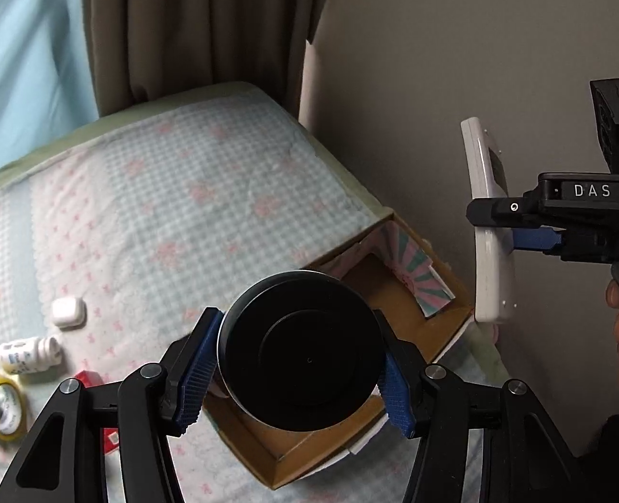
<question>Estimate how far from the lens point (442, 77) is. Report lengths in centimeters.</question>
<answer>Roughly 44.6 cm.</answer>
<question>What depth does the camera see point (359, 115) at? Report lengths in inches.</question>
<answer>I'd estimate 26.6 in.</answer>
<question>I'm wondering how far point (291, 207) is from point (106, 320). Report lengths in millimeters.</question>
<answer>About 337 mm apart.</answer>
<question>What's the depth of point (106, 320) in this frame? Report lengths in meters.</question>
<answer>I'd say 0.329 m.</answer>
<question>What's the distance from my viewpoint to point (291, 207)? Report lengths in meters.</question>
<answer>Approximately 0.479 m.</answer>
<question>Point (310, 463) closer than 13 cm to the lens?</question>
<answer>no</answer>
